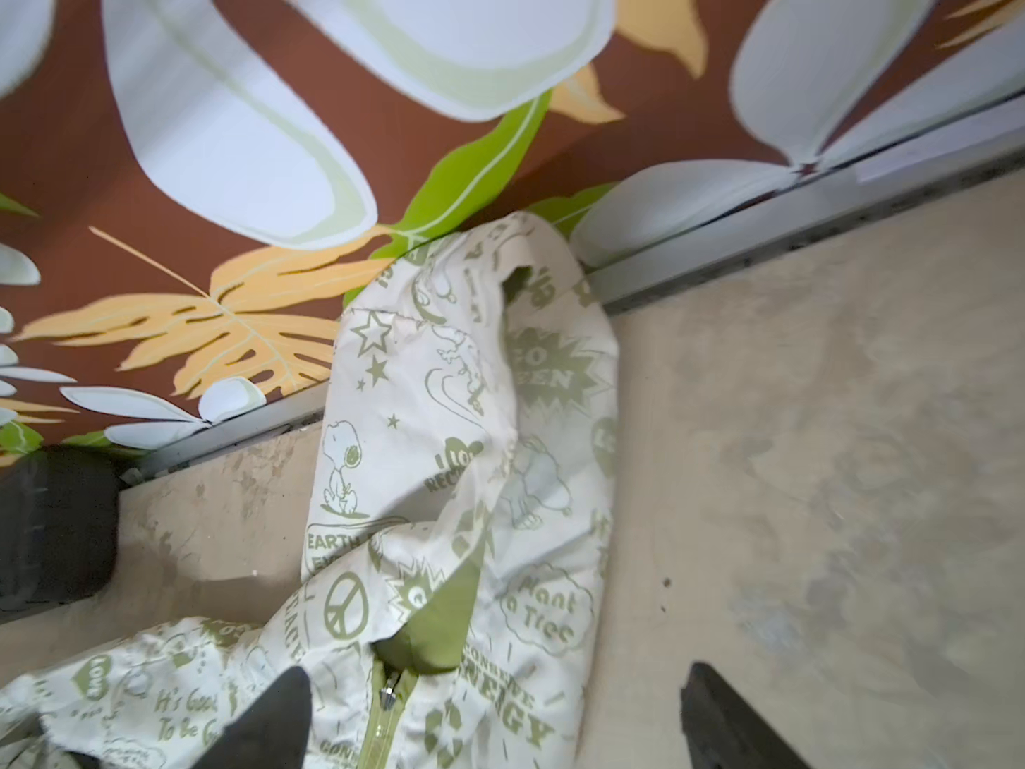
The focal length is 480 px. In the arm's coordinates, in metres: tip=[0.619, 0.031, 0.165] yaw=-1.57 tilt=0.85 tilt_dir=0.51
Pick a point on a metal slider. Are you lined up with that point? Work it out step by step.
Metal slider: pixel (387, 690)
Where the gripper would land if lowered straight down: (653, 615)
Gap right in the image ≈ -0.144 m
Gap up in the image ≈ -0.045 m
Image right, in the arm's axes = (cos(yaw), sin(yaw)) = (cos(-1.57), sin(-1.57)) = (0.001, -1.000)
Image up, in the arm's axes = (-sin(yaw), cos(yaw)) = (1.000, 0.001)
Move = gap right × image right + gap up × image up = -0.144 × (0.001, -1.000) + (-0.045) × (1.000, 0.001) = (-0.045, 0.144) m
Target = tip + move = (0.619, 0.031) + (-0.045, 0.144) = (0.574, 0.175) m
Length of the move = √((-0.045)² + 0.144²) = 0.151 m
Lined up (within 0.02 m)? 0.151 ≥ 0.02, so no
